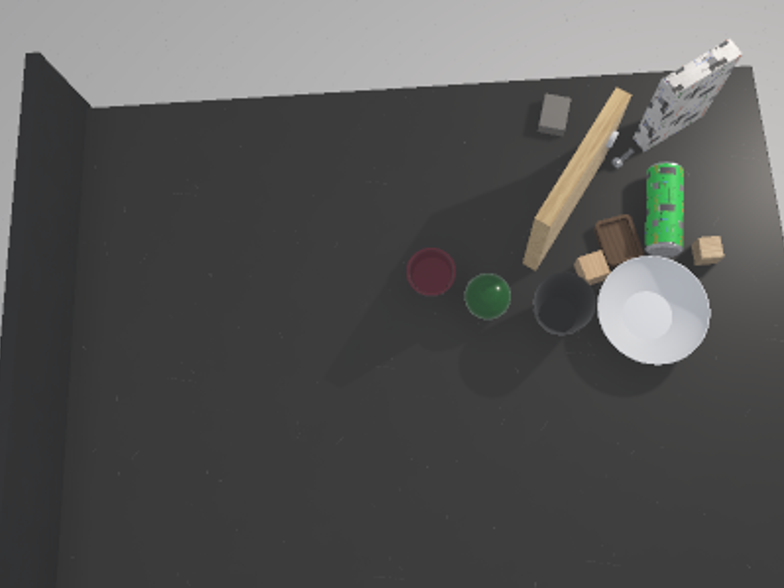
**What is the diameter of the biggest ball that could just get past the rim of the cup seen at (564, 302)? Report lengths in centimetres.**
8.4 cm

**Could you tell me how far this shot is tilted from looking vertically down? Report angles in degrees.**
16 degrees

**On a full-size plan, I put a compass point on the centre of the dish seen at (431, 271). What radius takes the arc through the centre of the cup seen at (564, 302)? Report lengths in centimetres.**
19.6 cm

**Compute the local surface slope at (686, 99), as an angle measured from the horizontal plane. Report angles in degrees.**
89 degrees

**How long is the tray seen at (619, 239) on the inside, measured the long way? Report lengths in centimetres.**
6.0 cm

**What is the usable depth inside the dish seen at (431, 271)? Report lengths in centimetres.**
2.0 cm

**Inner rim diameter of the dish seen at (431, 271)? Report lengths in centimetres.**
6.7 cm

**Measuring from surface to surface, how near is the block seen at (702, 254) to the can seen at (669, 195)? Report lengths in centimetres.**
2.1 cm

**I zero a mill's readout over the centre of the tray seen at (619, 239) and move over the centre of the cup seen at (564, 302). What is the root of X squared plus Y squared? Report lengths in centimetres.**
14.8 cm

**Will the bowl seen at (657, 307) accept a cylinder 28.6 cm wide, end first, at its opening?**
no

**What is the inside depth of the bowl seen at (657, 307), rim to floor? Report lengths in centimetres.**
3.6 cm

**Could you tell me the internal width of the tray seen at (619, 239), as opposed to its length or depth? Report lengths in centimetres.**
4.5 cm

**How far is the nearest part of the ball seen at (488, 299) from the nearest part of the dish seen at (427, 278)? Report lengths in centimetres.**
2.3 cm

